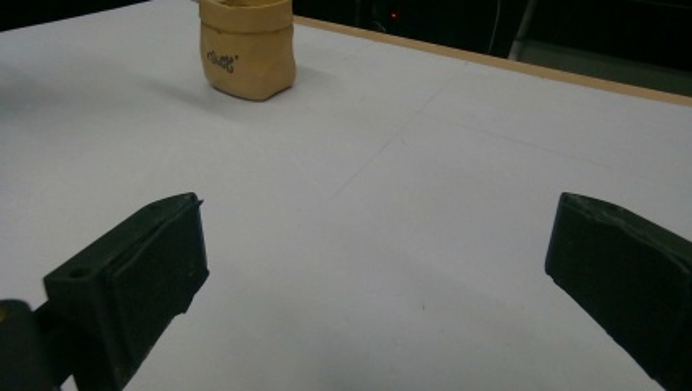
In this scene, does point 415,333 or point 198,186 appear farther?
point 198,186

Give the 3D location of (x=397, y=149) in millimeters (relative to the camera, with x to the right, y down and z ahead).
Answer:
(38, -34, 259)

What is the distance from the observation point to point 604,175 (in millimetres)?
240

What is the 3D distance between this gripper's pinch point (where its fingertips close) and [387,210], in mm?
97

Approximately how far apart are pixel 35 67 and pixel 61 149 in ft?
0.587

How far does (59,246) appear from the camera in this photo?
0.180 m

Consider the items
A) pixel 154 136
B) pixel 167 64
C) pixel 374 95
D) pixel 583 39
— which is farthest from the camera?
pixel 583 39

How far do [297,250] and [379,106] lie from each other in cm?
17.4

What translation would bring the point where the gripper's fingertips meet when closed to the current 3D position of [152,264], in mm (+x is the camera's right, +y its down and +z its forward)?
(-45, 7, -45)

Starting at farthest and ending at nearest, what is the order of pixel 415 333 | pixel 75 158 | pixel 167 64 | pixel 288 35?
pixel 167 64 > pixel 288 35 > pixel 75 158 > pixel 415 333

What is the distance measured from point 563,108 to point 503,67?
11.3 centimetres

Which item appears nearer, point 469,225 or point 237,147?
point 469,225

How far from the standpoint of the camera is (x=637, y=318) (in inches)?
2.75

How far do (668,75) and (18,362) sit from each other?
1.802 metres

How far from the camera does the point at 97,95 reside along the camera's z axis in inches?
12.29

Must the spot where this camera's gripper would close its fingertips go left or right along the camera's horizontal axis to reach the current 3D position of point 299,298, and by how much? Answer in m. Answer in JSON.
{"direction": "left", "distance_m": 0.030}

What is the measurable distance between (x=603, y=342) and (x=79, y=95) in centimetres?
40.9

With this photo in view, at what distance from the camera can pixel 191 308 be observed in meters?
0.155

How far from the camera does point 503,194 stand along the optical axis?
0.729 ft

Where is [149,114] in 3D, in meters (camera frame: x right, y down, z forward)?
(-0.160, -0.066, 0.288)

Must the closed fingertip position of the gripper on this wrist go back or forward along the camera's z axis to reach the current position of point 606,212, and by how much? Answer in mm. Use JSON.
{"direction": "back", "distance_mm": 35}

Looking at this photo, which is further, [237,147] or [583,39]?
[583,39]

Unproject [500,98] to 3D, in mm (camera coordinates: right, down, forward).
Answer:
(144, -90, 329)

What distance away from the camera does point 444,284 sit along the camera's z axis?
0.170m

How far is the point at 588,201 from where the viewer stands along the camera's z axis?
83 mm

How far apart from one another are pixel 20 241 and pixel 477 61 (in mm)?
447

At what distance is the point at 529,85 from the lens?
35.4cm
